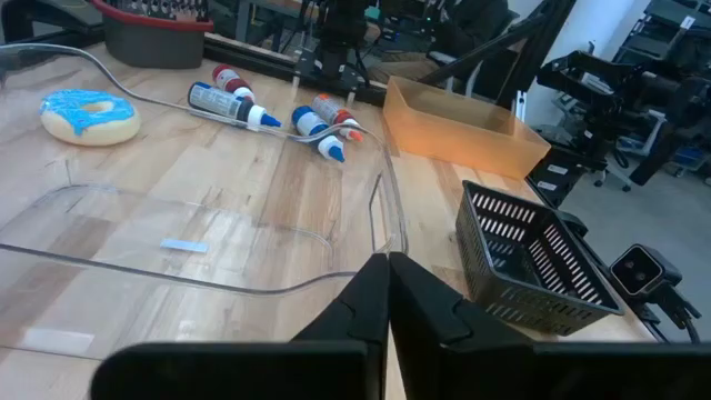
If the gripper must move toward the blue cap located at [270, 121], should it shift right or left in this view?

Left

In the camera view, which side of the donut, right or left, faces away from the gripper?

Left

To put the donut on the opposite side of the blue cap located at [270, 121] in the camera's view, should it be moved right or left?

Right

